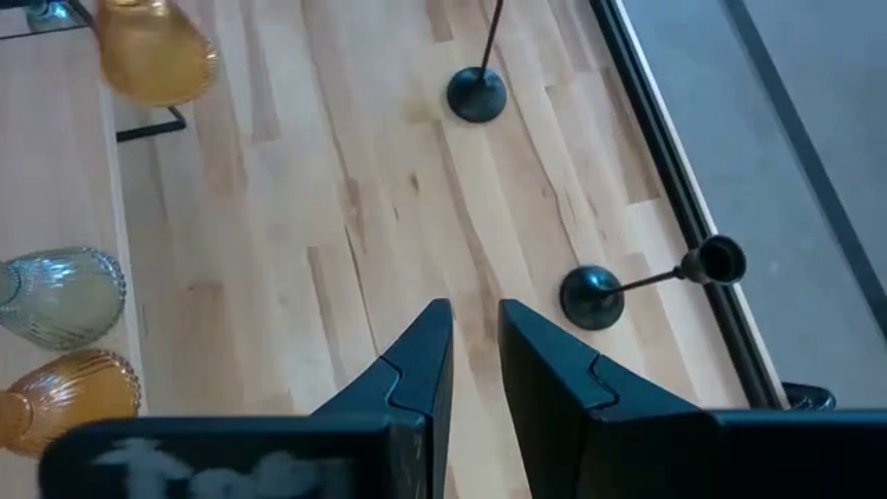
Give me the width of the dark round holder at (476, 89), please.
65 mm.

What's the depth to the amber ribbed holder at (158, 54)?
266 mm.

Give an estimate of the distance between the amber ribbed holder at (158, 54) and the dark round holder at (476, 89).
324 mm.

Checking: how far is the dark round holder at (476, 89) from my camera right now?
507 mm.

